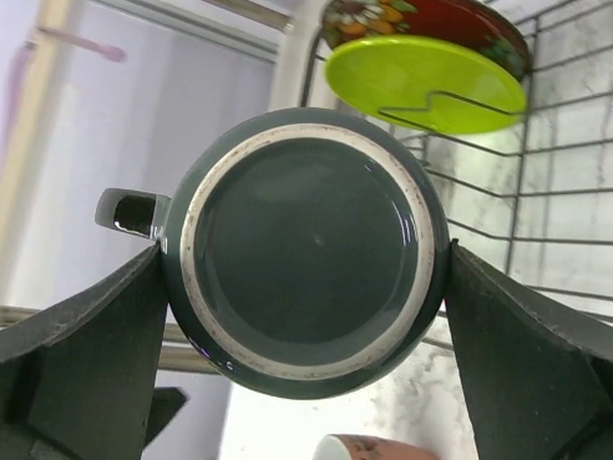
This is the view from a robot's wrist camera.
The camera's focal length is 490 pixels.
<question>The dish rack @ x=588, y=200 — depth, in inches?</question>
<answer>Around 12.1 in.</answer>
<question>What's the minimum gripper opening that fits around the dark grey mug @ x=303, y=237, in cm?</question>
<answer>About 7.8 cm.</answer>
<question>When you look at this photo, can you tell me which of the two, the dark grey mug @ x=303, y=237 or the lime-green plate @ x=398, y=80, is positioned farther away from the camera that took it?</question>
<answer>The lime-green plate is further.</answer>
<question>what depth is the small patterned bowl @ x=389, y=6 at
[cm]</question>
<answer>34.5 cm or so.</answer>
